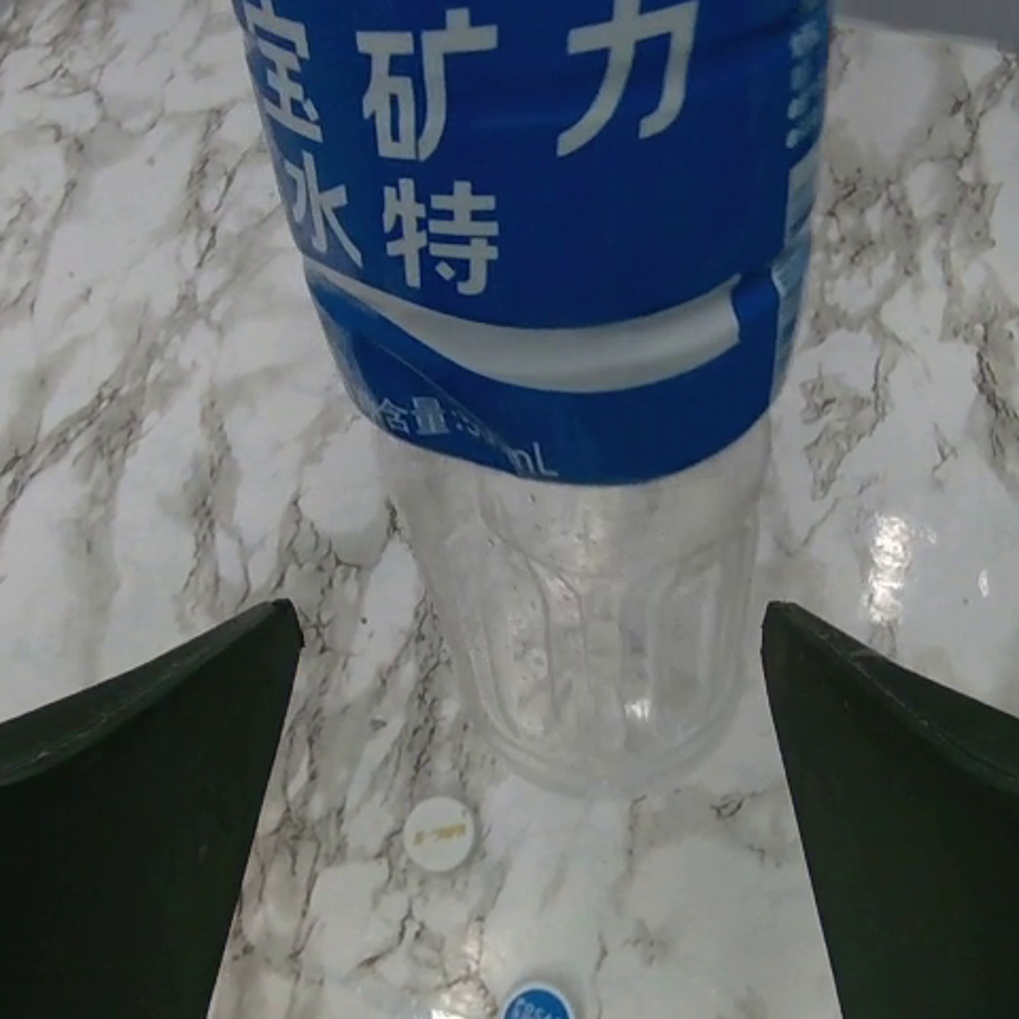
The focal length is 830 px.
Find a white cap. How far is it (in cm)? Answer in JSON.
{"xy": [440, 835], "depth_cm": 32.8}
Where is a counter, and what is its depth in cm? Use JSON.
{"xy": [92, 321], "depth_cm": 45.1}
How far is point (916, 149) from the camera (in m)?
0.477
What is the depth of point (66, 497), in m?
0.408
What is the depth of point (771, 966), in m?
0.316
